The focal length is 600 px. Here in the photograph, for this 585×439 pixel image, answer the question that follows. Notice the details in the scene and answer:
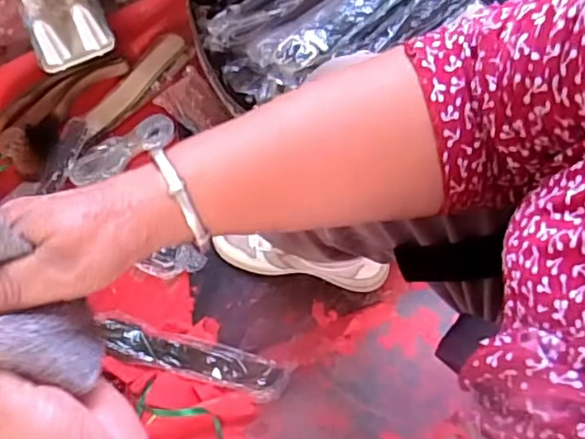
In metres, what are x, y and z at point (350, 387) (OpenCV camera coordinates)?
(0.075, 0.222, 0.804)

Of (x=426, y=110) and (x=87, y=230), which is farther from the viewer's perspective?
(x=426, y=110)

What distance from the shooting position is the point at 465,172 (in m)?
0.346

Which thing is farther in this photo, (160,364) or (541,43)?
(160,364)

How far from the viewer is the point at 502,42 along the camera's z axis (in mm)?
318

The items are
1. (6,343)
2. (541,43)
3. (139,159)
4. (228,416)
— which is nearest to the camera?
(6,343)

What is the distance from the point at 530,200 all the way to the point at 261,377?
524 mm

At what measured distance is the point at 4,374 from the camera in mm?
256

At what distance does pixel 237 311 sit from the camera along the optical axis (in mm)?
841

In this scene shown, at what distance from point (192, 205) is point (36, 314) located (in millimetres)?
91

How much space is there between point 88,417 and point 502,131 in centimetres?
25.0

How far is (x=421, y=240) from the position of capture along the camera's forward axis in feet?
1.427

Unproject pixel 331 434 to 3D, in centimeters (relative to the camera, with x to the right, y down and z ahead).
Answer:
(4.9, 27.7, 78.3)

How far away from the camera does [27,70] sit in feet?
3.200

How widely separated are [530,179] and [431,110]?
0.230ft

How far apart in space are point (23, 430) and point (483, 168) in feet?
0.882

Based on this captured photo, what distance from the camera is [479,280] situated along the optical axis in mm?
437

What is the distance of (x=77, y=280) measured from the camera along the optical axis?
277 mm

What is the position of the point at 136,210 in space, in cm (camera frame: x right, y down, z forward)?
(-7.7, -0.4, 29.2)

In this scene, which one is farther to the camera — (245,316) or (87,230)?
(245,316)

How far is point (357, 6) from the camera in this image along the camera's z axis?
801 millimetres

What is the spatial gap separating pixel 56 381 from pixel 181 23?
2.894 feet

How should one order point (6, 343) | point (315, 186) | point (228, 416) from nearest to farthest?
point (6, 343) → point (315, 186) → point (228, 416)
